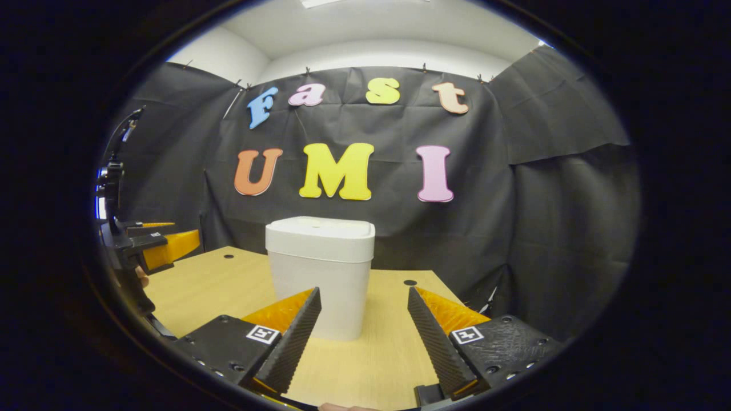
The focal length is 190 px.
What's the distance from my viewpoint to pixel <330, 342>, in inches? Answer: 12.1 in.
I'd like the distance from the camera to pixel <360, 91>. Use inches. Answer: 33.6 in.
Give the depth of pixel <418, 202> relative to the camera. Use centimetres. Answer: 79.6 cm.
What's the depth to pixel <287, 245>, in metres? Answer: 0.284 m.
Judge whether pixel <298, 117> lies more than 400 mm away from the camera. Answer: Yes.
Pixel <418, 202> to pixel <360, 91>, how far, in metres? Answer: 0.801 m.
